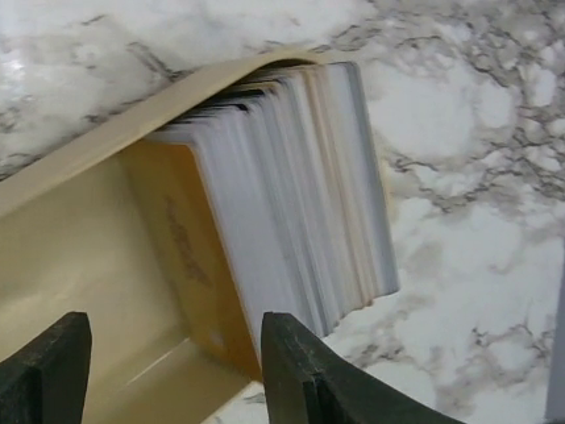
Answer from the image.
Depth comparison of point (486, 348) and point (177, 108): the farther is point (486, 348).
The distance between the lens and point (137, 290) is 21.2 cm.
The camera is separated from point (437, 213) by 31.8 cm.
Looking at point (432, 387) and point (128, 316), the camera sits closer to point (128, 316).
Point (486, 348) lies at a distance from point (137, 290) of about 24.5 cm.
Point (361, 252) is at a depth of 20.3 cm.
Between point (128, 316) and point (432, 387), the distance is 20.6 cm.
